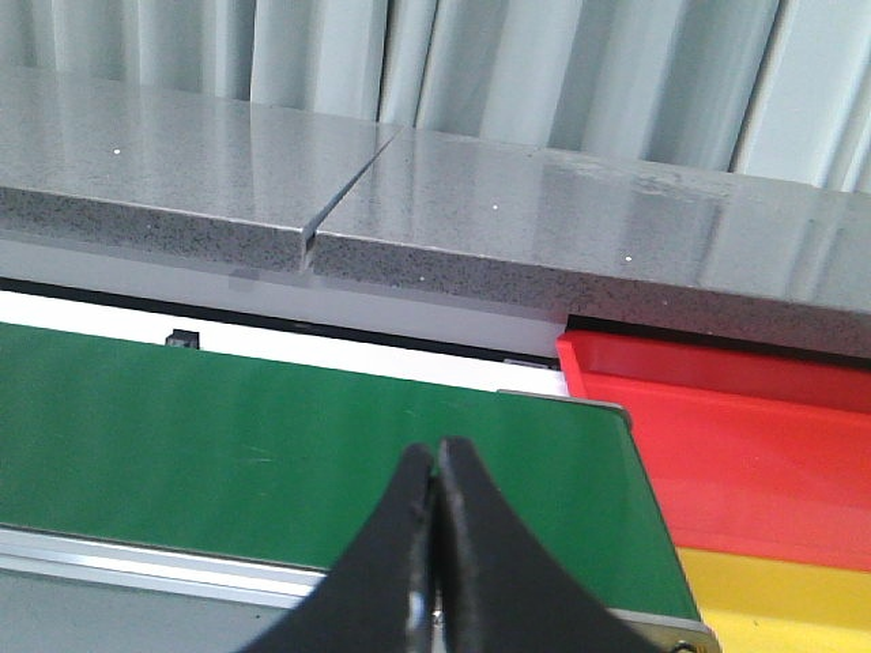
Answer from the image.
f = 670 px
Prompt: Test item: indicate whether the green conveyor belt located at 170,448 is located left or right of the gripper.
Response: Left

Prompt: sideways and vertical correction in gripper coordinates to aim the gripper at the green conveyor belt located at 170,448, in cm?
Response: 12.2 centimetres left; 9.5 centimetres down

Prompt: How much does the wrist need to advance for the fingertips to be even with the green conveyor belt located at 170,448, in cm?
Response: Approximately 16.5 centimetres

